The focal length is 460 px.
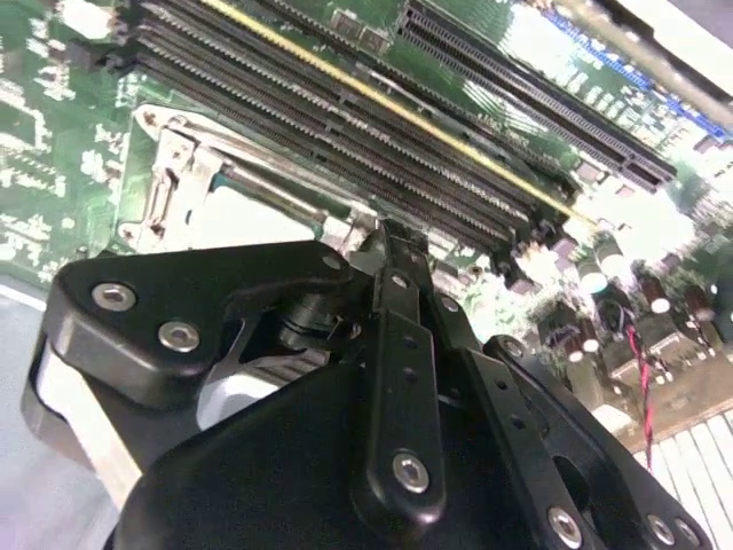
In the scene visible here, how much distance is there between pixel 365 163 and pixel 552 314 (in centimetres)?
9.6

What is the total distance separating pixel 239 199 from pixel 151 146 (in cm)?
3.7

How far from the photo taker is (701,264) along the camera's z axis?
0.157 meters

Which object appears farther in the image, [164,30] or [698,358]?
[698,358]

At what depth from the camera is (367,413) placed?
0.234 feet

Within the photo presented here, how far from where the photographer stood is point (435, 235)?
0.166 meters

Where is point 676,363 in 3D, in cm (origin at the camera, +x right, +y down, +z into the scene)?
(11.7, 3.4, 16.8)

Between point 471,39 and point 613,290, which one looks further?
point 613,290

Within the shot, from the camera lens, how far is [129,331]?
0.215 ft

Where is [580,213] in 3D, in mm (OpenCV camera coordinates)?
(61, -17, 127)

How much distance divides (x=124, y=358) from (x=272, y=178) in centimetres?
10.2

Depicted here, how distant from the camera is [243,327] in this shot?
9.4 cm

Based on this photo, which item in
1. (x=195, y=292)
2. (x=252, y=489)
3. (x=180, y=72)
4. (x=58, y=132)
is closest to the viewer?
(x=252, y=489)

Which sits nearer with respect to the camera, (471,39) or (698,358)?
(471,39)

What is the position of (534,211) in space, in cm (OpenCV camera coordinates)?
(5.5, -2.0, 14.7)

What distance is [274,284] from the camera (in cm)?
9.4

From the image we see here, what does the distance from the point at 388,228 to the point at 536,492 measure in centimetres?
9.7

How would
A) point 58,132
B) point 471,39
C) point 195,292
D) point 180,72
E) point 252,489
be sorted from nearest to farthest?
point 252,489, point 195,292, point 471,39, point 180,72, point 58,132

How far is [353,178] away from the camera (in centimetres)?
15.2

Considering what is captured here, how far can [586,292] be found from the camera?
0.172 metres

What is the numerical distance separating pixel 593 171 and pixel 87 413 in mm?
144

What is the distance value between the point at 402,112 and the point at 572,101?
0.153 feet

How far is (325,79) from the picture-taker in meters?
0.132
